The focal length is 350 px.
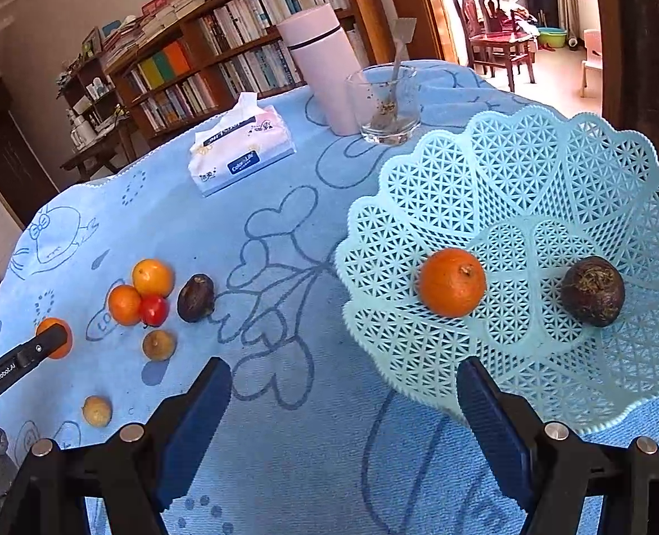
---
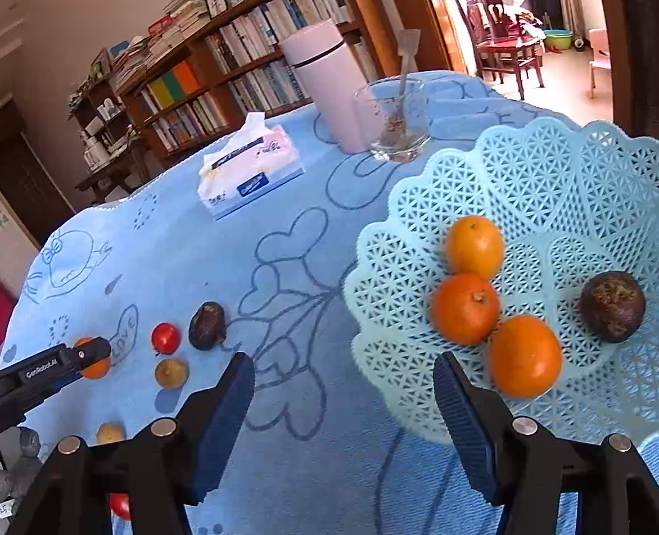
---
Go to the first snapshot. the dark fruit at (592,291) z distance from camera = 137 mm.
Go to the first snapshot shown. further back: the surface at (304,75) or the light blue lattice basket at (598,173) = The surface at (304,75).
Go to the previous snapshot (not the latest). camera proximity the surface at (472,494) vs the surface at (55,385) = The surface at (472,494).
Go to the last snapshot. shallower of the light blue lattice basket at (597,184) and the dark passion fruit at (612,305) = The dark passion fruit.
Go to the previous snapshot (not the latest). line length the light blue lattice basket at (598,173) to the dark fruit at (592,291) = 96 mm.
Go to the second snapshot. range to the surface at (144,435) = 70 mm.
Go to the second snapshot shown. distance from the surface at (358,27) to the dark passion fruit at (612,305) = 1194 mm.
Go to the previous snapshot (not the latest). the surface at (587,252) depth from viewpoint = 172 mm.
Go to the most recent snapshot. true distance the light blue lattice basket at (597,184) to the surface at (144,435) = 260 mm.
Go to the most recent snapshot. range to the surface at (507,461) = 63 mm.
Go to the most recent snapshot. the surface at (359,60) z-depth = 1107 mm.
